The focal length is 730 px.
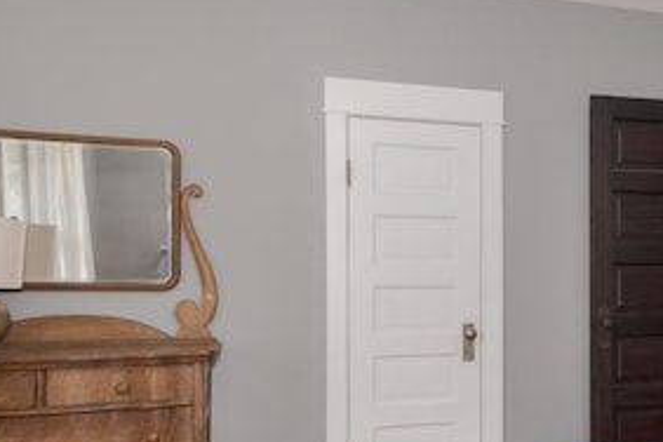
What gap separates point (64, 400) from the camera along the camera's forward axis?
260 centimetres

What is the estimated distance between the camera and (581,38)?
11.5ft

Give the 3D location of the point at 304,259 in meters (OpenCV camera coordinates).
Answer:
(-0.10, 0.17, 3.23)

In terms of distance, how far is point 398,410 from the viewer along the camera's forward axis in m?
3.24

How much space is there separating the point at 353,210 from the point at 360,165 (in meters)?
0.20

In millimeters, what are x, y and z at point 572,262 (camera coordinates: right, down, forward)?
(1175, 198, 3390)

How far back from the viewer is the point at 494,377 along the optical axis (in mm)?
3281

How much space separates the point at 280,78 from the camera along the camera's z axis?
3.28 meters

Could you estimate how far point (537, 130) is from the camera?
342 centimetres

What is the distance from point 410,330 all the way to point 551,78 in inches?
55.0

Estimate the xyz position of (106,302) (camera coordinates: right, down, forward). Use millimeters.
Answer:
(-873, 336, 3100)

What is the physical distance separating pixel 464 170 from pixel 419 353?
2.86 ft

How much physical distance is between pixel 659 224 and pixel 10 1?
9.71ft

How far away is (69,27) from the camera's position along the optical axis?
318 cm

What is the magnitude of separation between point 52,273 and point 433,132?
1.68 m

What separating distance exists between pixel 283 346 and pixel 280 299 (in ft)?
0.67

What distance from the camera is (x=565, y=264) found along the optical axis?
338 cm

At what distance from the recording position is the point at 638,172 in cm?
339
